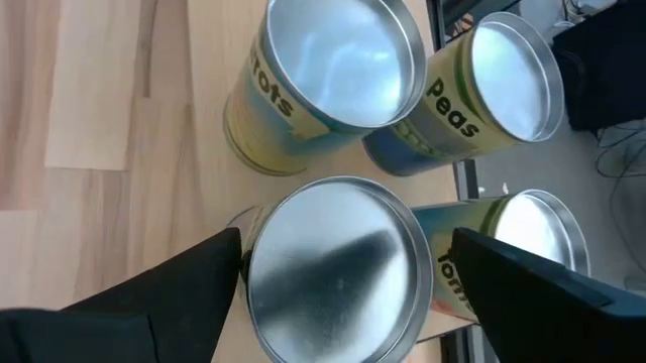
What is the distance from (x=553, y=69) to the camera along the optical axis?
0.174 meters

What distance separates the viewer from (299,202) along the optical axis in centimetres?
10.6

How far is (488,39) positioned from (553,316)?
14.1cm

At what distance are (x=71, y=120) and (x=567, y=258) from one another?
29.3 centimetres

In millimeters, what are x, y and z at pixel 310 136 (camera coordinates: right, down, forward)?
(-4, -19, 131)

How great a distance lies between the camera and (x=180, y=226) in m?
0.219

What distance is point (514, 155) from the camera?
171.3cm

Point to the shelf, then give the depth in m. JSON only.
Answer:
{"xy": [101, 91], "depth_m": 0.212}

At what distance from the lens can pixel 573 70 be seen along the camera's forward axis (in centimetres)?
178.2

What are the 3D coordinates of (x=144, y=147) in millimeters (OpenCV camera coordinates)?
(-118, -24, 218)

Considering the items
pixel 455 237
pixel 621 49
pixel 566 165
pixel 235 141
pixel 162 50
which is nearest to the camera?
pixel 455 237

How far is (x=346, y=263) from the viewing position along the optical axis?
112 mm

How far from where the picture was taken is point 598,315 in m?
0.057

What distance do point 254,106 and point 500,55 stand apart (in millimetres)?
125

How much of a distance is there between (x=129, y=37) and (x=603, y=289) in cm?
27.6

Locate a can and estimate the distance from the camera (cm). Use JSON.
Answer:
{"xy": [333, 267], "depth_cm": 11.0}

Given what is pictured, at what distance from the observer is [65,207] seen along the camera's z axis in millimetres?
194

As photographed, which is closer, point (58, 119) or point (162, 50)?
point (58, 119)

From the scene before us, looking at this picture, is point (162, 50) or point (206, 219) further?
point (162, 50)
